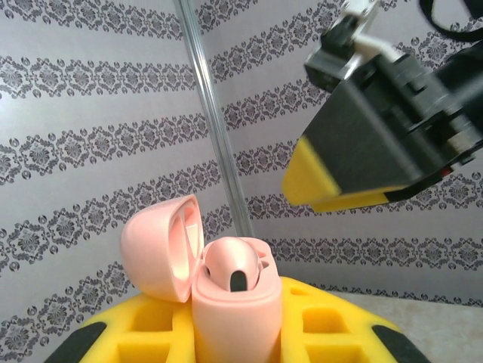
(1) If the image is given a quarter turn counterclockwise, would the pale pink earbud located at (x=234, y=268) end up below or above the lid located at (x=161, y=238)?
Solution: above
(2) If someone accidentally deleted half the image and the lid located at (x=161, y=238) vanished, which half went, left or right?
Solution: left
